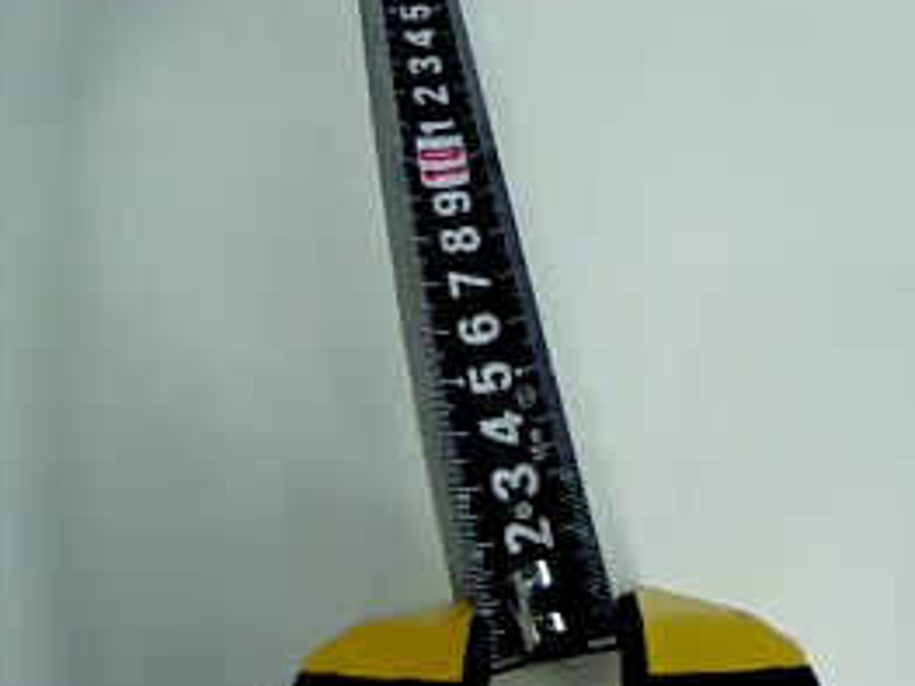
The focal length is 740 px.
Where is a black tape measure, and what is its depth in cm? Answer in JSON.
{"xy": [499, 447], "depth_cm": 12.7}
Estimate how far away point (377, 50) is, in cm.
18.4
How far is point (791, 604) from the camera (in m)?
0.12
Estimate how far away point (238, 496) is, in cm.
14.0
